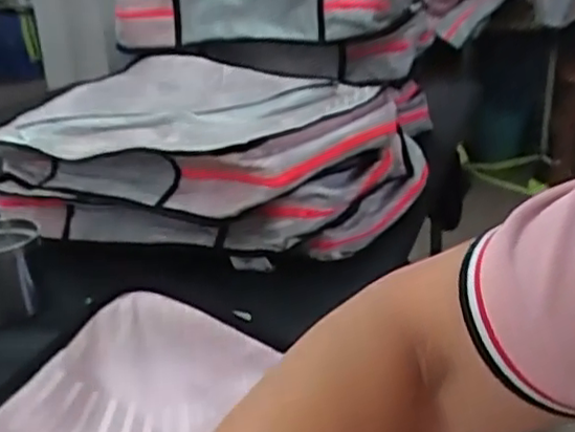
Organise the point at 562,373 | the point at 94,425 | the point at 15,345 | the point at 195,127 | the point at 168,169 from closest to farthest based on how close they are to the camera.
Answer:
1. the point at 562,373
2. the point at 94,425
3. the point at 15,345
4. the point at 168,169
5. the point at 195,127

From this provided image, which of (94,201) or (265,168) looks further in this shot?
(94,201)

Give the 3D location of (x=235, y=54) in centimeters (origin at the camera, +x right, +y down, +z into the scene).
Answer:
(-9.4, -29.1, 126.5)

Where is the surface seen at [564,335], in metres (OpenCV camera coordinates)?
(0.106, 0.046, 0.277)

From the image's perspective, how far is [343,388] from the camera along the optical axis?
0.29 meters

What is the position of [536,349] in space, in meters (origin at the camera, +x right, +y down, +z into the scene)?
(0.097, 0.052, 0.280)

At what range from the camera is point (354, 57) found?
3.916ft

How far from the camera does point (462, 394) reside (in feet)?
1.02

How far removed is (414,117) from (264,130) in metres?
0.52

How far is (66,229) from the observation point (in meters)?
0.95

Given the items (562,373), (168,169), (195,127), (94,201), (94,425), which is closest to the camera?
(562,373)

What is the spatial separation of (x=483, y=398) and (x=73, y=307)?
1.887 feet

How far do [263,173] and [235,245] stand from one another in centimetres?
11.6

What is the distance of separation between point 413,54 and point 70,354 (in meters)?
0.86

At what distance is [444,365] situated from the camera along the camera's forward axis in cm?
30.4

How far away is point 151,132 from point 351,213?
327mm

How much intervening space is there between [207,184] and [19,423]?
0.39 m

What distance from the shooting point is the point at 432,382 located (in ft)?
1.00

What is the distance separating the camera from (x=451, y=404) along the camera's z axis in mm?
310

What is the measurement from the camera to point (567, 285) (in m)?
0.28

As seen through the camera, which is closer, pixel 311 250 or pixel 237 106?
pixel 311 250

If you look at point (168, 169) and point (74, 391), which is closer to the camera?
point (74, 391)

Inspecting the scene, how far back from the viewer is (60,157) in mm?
932
